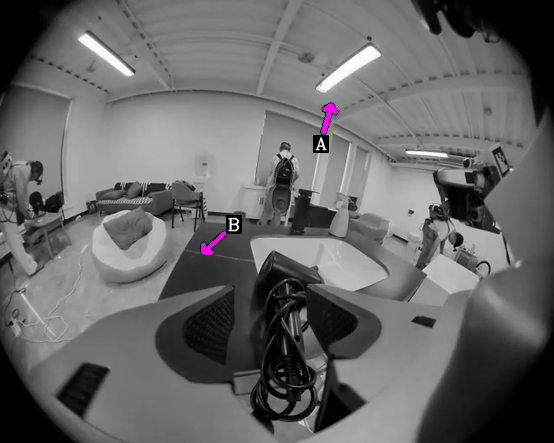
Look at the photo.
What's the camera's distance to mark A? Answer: 2.28 m
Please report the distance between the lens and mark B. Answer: 0.31 m
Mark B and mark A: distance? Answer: 3.68 m
